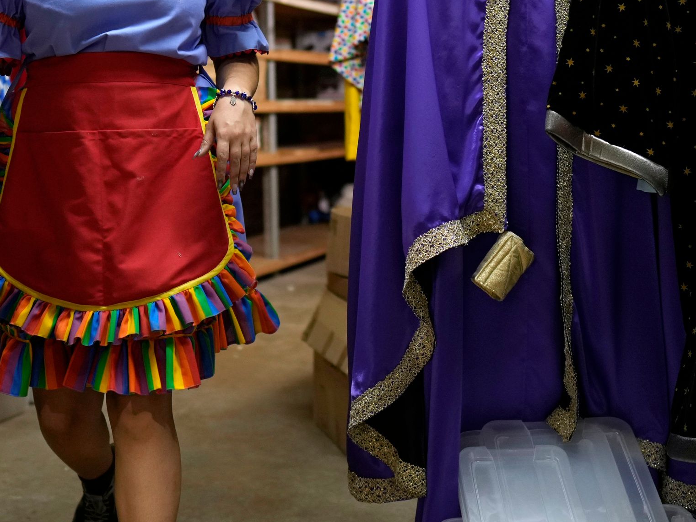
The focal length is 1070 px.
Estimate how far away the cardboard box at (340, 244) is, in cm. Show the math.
Endpoints: (340, 203), (336, 276)
Actual size ≈ 21.6 cm
Apparent size = √((340 − 336)² + (276 − 203)²) = 73 px
Distance = focal length × actual size / apparent size = 1070 × 21.6 / 73 = 316.6 cm
